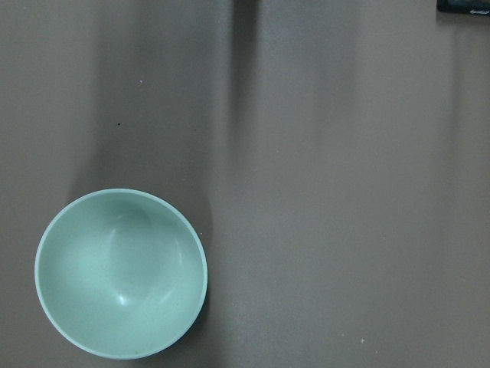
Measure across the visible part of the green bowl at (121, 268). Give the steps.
Real size ≈ 13.5 cm
Edges: (34, 273), (207, 273)
Size in pixels = 207 − 34 = 173 px
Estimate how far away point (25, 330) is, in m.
0.337
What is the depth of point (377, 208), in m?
0.328
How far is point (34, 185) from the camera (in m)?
0.327
